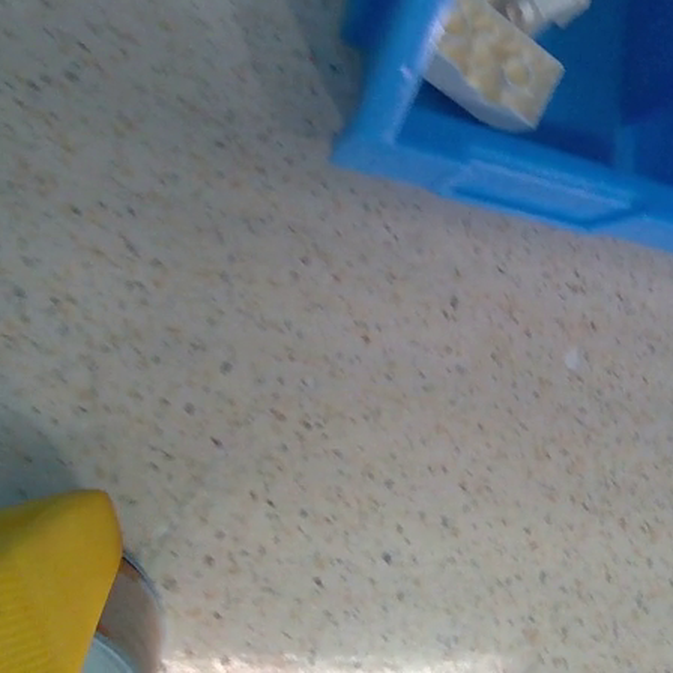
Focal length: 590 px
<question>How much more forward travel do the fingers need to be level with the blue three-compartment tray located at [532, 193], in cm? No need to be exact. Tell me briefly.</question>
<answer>That'd be 14 centimeters.</answer>
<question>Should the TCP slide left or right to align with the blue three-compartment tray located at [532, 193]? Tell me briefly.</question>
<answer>Right, as far as I can tell.</answer>
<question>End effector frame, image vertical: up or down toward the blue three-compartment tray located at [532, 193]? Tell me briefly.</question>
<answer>Move the hand up.</answer>
